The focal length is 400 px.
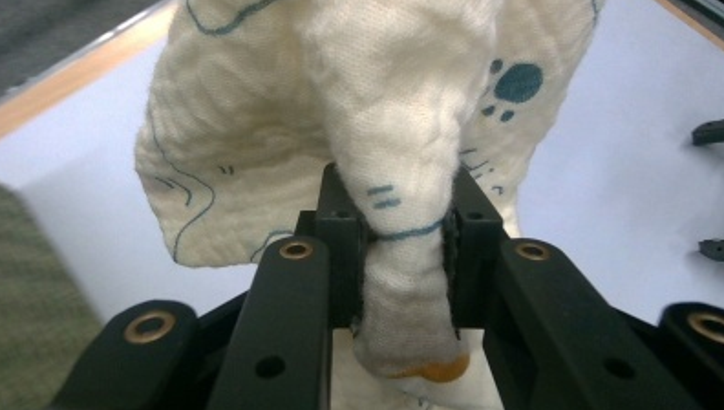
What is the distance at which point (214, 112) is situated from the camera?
0.334ft

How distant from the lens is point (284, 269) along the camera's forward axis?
7.1 cm

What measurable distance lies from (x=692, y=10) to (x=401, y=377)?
0.501 meters

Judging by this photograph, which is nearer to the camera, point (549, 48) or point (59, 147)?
point (549, 48)

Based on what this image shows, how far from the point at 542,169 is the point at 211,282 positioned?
261 mm

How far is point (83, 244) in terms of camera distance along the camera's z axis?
10.77 inches

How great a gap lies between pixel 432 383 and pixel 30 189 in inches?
12.51

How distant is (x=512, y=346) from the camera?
0.236 feet

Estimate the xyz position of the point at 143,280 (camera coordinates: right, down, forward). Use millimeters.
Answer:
(-148, 51, 268)

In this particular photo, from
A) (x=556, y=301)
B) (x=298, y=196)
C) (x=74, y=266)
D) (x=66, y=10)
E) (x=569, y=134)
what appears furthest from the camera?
(x=66, y=10)

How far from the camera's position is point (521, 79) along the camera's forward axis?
10.0 centimetres

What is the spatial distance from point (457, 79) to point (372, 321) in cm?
5.6

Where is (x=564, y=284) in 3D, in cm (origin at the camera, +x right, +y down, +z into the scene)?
(3.4, 1.4, 6.7)

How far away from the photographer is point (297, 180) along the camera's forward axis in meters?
0.129

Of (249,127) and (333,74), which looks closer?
(333,74)

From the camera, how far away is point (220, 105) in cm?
10.0

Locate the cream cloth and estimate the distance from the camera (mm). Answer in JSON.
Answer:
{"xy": [372, 99], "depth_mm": 79}

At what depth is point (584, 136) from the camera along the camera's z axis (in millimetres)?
323
